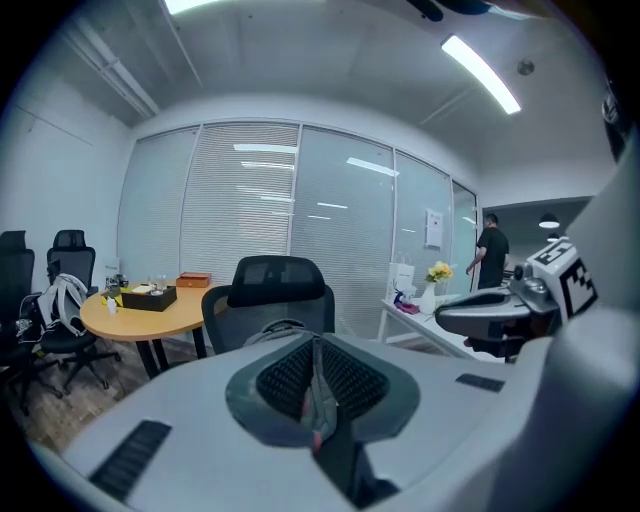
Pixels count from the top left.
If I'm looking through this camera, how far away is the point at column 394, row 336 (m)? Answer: 1.666 meters
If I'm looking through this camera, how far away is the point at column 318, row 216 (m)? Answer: 1.369 meters
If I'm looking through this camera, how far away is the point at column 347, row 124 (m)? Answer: 1.348 meters
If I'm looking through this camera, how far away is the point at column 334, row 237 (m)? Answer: 1.411 meters
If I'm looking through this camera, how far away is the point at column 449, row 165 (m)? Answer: 1.666 meters
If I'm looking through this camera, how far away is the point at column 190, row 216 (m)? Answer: 1.159 meters
